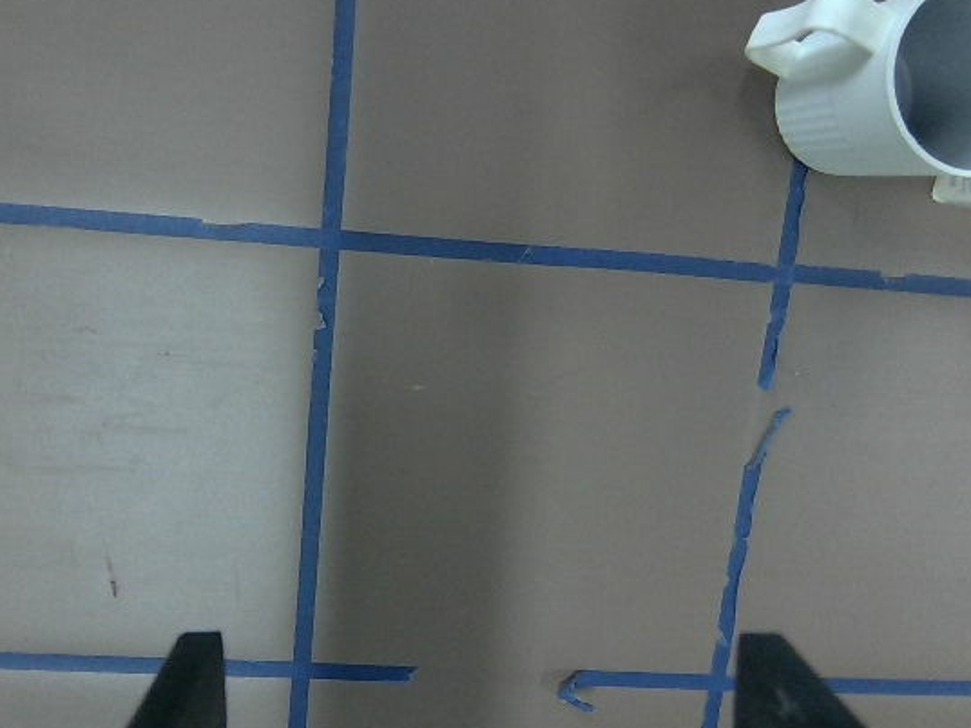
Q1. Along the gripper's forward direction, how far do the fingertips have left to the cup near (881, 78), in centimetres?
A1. I'd say 20.8 centimetres.

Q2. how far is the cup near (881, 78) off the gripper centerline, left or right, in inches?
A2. Close to 7.4 inches to the right.

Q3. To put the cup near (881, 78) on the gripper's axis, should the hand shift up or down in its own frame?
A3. It's up in the gripper's frame.

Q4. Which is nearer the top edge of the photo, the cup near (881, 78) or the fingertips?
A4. The cup near (881, 78) is closer to the top edge than the fingertips.

